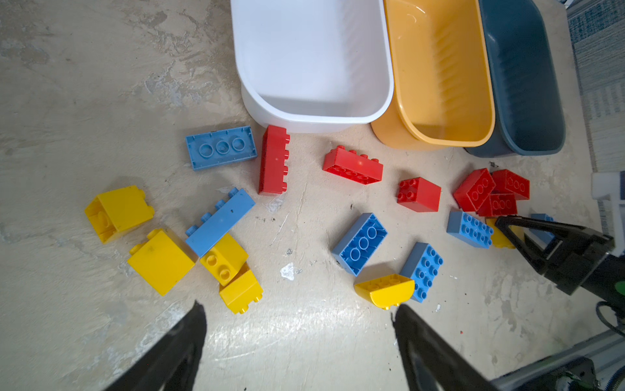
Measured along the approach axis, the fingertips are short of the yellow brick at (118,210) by 8.7 centimetres.
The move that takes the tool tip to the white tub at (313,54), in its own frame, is 1.3 centimetres right, 10.6 centimetres up and 25.2 centimetres forward.
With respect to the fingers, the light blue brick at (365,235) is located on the right.
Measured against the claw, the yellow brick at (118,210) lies left.
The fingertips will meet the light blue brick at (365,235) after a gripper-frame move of 7.2 centimetres right, 7.0 centimetres down and 14.1 centimetres forward.
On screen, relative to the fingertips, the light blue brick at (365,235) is higher.
